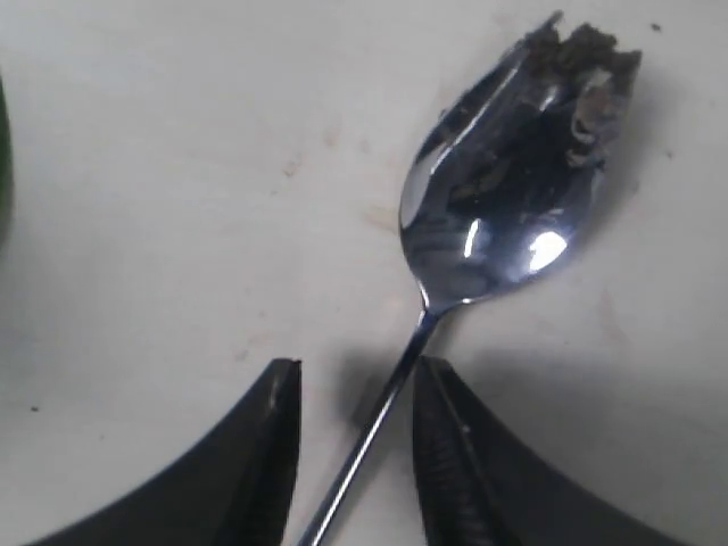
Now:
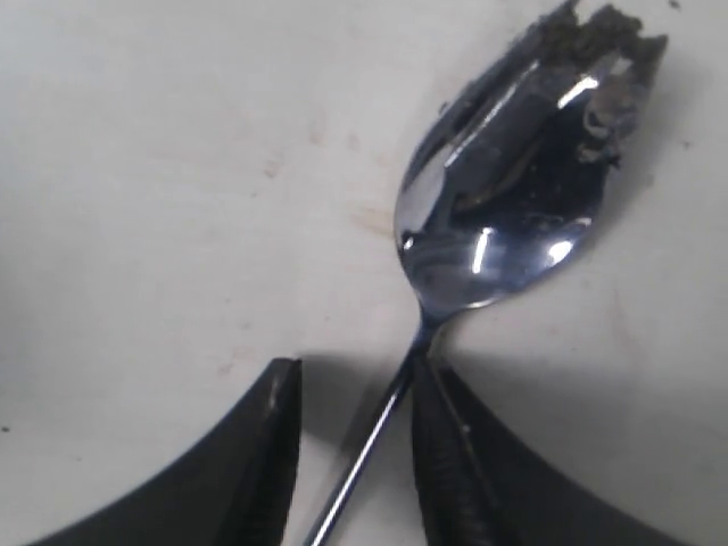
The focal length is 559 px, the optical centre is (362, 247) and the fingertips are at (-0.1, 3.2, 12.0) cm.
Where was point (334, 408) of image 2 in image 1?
[339, 396]
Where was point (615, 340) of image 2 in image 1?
[604, 335]
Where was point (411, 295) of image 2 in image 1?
[414, 287]
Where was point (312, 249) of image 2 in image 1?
[323, 246]
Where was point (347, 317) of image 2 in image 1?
[354, 311]
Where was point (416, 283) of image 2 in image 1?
[419, 277]
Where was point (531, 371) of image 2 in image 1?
[526, 364]
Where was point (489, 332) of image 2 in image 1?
[487, 325]
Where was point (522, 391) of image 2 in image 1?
[516, 382]
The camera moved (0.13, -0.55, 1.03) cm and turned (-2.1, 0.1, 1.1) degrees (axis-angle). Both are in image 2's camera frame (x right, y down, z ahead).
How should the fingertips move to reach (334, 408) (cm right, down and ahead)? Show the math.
Same point in image 1: (339, 396)
Lens distortion: small
Corrected for the turn = (339, 396) rotated by (2.1, -0.1, -1.1) degrees = (341, 375)
Shift in y = 375 - 408 = -33 px
Pixels from centre = 375 - 247 = 128 px
Depth = (focal length × move down - pixels from centre × move ahead) / shift = (559 × (-0.55) - 128 × 1.03) / (-33) = (-307.45 - 131.84) / (-33) = -439.29 / (-33) = 13.3 cm
Right of the camera = (x - centre x) × depth / focal length = (334 - 362) × 13.3 / 559 = -0.7 cm
Down from the camera = (y - centre y) × depth / focal length = (408 - 247) × 13.3 / 559 = 3.8 cm
From the fingertips = (right, down, depth) - fingertips = (-0.7, 3.8, 13.3) - (-0.1, 3.2, 12.0) = (-0.6, 0.6, 1.3) cm
Between the fingers? maybe
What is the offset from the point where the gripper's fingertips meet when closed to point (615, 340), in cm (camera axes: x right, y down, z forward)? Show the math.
Same point in image 1: (604, 335)
Lens distortion: small
Corrected for the turn = (604, 335) rotated by (2.1, -0.1, -1.1) degrees = (603, 309)
Shift in y = 309 - 340 = -31 px
Pixels from centre = 309 - 247 = 62 px
Depth = (focal length × move down - pixels from centre × move ahead) / shift = (559 × (-0.55) - 62 × 1.03) / (-31) = (-307.45 - 63.86) / (-31) = -371.31 / (-31) = 12.0 cm
Right of the camera = (x - centre x) × depth / focal length = (615 - 362) × 12.0 / 559 = 5.4 cm
Down from the camera = (y - centre y) × depth / focal length = (340 - 247) × 12.0 / 559 = 2.0 cm
From the fingertips = (right, down, depth) - fingertips = (5.4, 2.0, 12.0) - (-0.1, 3.2, 12.0) = (5.5, -1.2, 0.0) cm
Between the fingers? no
